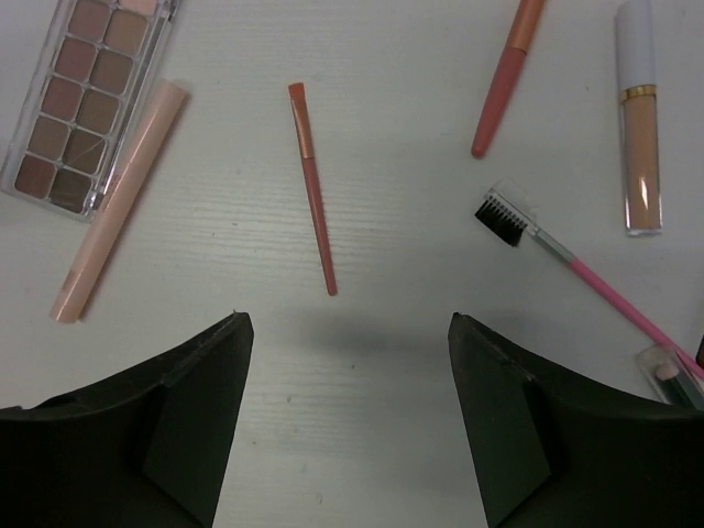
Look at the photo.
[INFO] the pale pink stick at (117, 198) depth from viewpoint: 21 cm.
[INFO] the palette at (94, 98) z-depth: 21 cm.
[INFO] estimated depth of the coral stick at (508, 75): 20 cm.
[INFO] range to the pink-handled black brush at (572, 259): 20 cm.
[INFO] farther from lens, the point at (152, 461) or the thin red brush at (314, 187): The thin red brush at (314, 187).
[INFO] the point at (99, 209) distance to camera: 21 cm.
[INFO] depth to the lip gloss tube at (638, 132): 19 cm.
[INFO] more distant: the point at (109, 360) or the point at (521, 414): The point at (109, 360).
